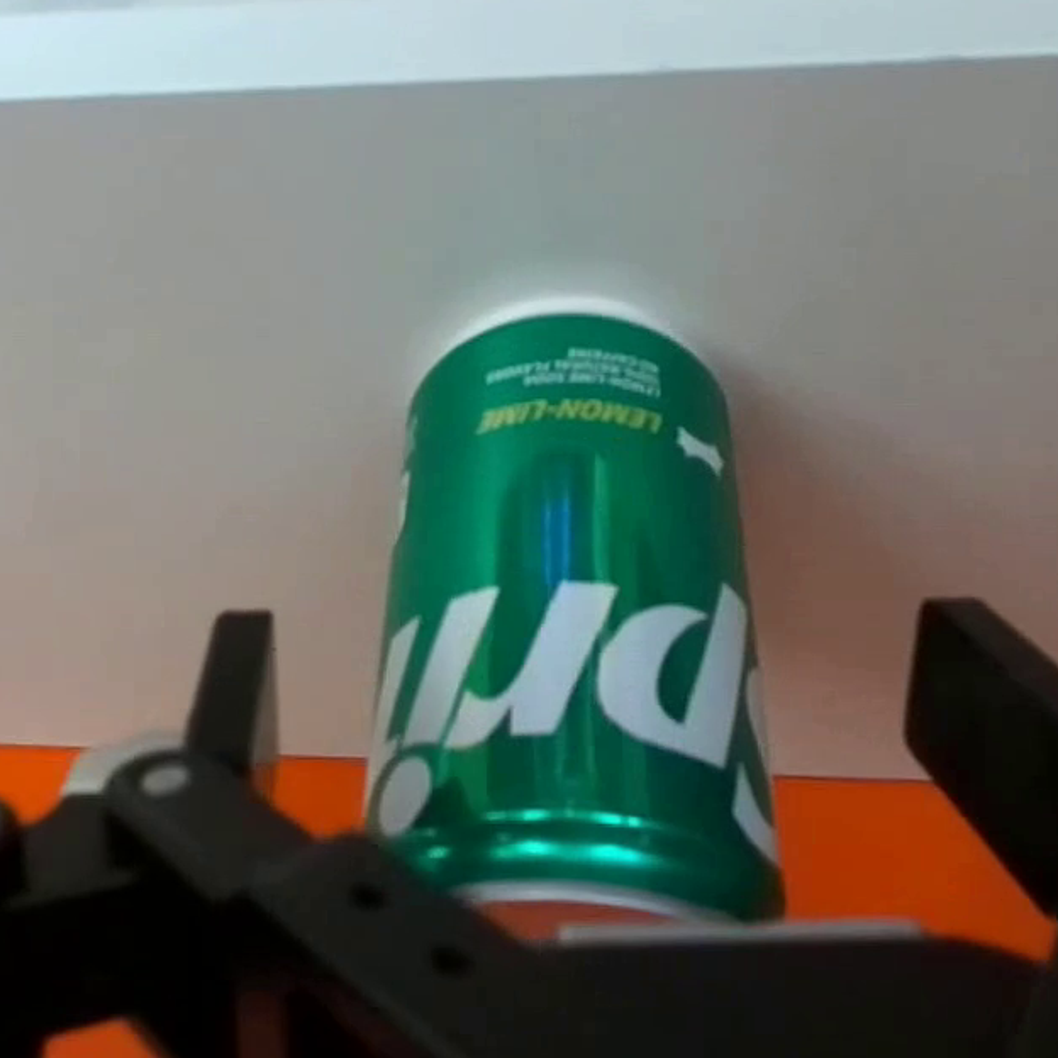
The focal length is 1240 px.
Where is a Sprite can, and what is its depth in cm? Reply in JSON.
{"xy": [565, 772], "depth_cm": 15.3}
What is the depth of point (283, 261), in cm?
21.2
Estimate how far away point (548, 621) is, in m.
0.167
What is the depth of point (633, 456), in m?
0.186
